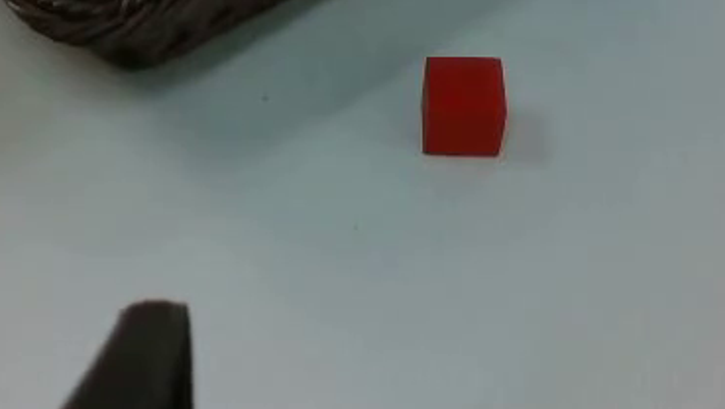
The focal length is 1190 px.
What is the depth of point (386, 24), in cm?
51.9
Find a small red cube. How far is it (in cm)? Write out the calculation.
Location: (462, 103)
Edge pixels: (464, 58), (464, 154)
Size in the image = 154 - 58 = 96 px
Real size ≈ 3.8 cm
Distance = focal length * real size / size in the image = 1190 * 3.8 / 96 = 47.1 cm
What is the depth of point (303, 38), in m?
0.516
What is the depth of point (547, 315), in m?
0.426
